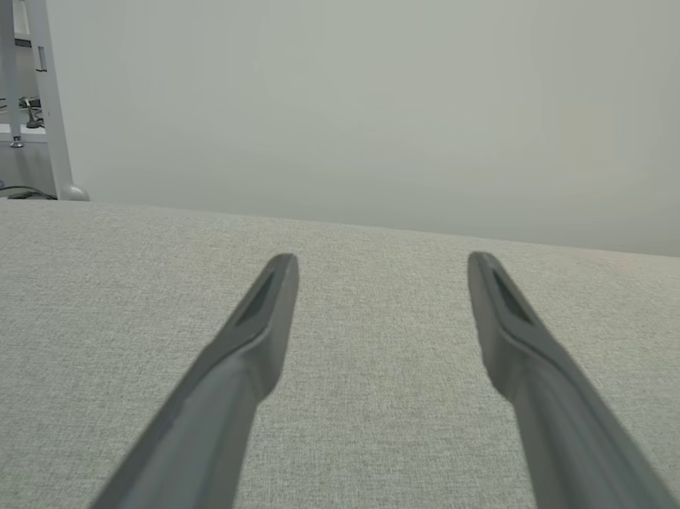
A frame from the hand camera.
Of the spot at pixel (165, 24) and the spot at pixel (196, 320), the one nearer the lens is the spot at pixel (196, 320).
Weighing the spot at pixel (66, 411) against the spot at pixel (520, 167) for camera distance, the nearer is the spot at pixel (66, 411).
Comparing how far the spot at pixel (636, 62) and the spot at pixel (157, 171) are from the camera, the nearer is the spot at pixel (636, 62).
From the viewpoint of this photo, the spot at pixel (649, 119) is 25 in away.
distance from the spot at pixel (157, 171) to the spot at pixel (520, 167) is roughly 23 in
